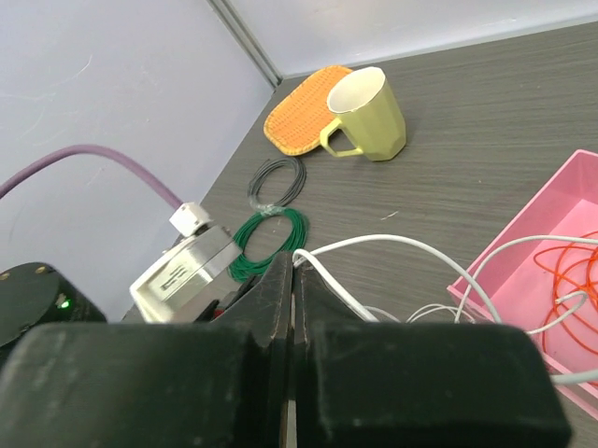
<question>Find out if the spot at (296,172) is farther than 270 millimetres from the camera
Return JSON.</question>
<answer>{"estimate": true}</answer>
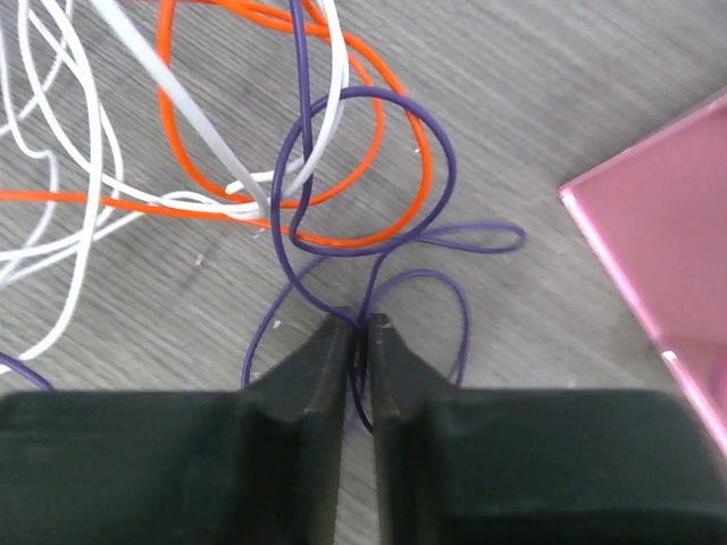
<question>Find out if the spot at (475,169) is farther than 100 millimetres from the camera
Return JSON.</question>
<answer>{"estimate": true}</answer>
